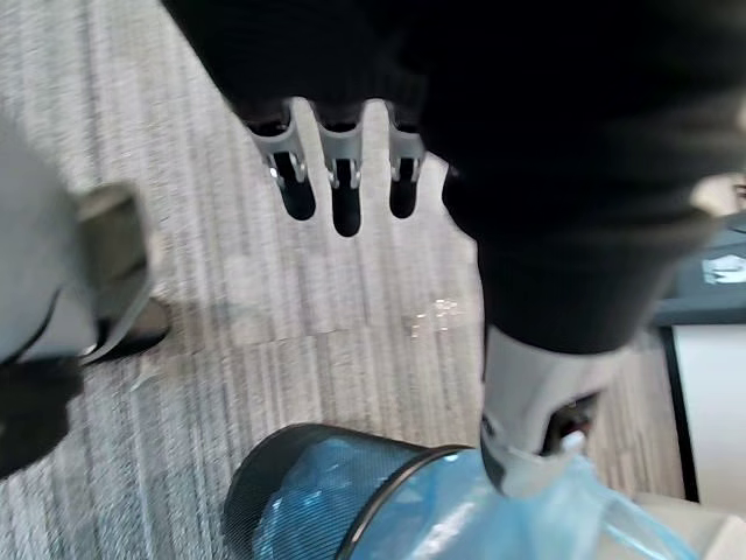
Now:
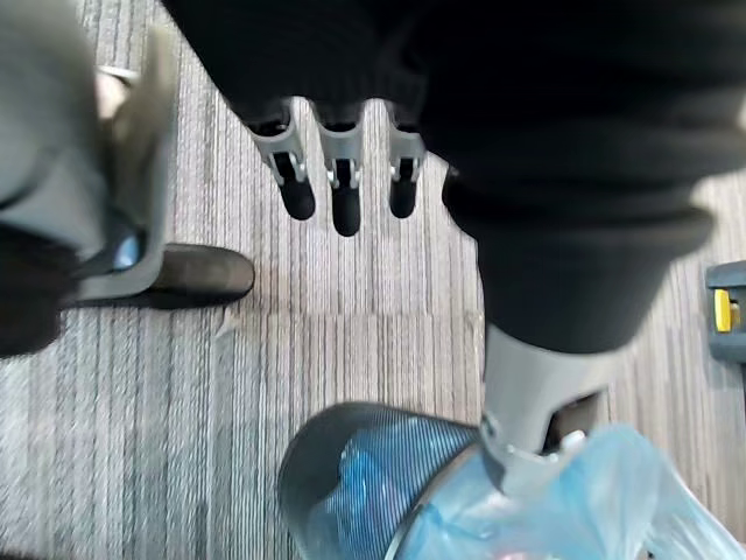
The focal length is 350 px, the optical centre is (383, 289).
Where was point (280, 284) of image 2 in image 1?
[202, 319]
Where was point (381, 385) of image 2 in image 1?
[325, 405]
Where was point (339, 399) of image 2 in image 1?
[282, 427]
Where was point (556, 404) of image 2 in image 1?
on the gripper
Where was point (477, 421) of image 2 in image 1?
[424, 422]
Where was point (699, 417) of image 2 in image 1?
[627, 379]
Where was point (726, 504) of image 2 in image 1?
[659, 453]
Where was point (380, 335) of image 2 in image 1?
[319, 355]
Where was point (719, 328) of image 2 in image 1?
hidden
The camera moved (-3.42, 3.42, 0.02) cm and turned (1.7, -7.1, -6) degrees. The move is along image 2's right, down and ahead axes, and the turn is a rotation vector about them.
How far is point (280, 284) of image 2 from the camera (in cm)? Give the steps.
Match in image 1: (202, 319)
Lens distortion: small
With the camera's turn undone = (202, 319) rotated by (-1.7, 7.1, 6) degrees = (251, 312)
Parallax in x = 251 - 280 = -29 px
Pixels from centre = 251 - 383 = -132 px
Depth = (focal length · move right - pixels from centre · move ahead) / parallax = (350 · (-3.42) - (-132) · 0.02) / (-29) = (-1197 - (-2.64)) / (-29) = -1194.36 / (-29) = 41.2 cm
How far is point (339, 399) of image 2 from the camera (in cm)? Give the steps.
Match in image 1: (282, 427)
Lens distortion: small
With the camera's turn undone = (282, 427) rotated by (-1.7, 7.1, 6) degrees = (313, 426)
Parallax in y = 426 - 399 = 27 px
Pixels from centre = 426 - 289 = 137 px
Depth = (focal length · move down - pixels from centre · move ahead) / parallax = (350 · 3.42 - 137 · 0.02) / 27 = (1197 - 2.74) / 27 = 1194.26 / 27 = 44.2 cm
